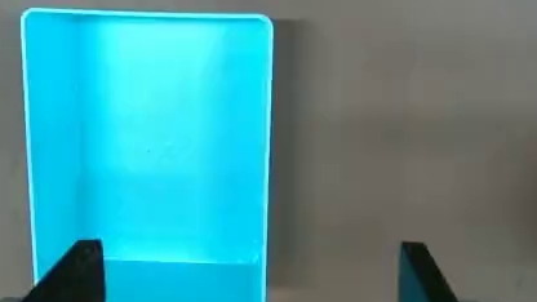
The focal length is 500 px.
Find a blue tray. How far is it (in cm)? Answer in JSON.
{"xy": [147, 105], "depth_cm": 58.6}
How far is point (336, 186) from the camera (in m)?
0.602
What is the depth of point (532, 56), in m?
0.577
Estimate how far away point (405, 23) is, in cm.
57.0
